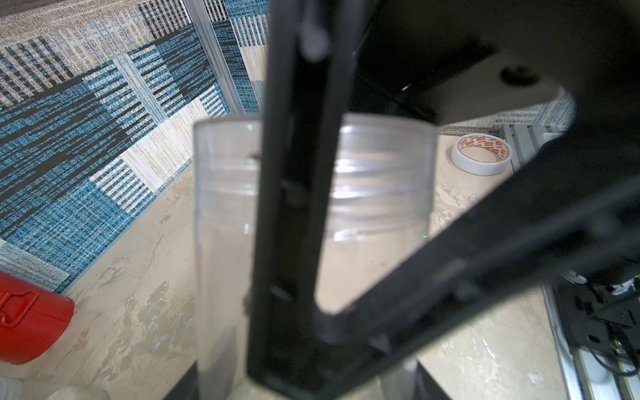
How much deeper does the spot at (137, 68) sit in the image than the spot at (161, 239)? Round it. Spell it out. seven centimetres
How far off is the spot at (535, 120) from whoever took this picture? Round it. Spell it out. forty-five centimetres
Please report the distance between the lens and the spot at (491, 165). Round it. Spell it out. thirty-eight centimetres
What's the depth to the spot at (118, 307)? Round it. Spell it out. thirty-five centimetres
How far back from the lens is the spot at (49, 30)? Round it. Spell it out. thirty-seven centimetres
